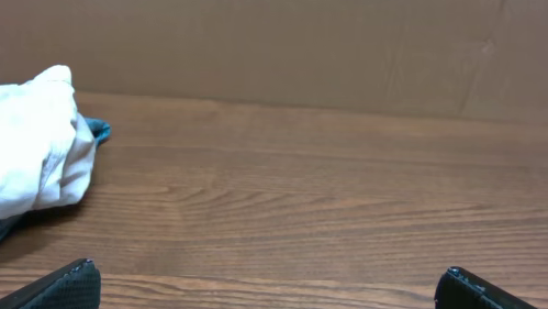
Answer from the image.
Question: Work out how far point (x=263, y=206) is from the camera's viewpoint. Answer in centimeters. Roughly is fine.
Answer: 38

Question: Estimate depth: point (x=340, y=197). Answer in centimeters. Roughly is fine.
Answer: 41

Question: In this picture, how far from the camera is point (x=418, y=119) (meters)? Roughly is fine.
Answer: 0.63

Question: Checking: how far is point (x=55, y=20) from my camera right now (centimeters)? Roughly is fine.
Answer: 55

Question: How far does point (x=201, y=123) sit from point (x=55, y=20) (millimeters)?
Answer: 282

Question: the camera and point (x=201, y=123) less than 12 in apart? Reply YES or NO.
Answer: NO

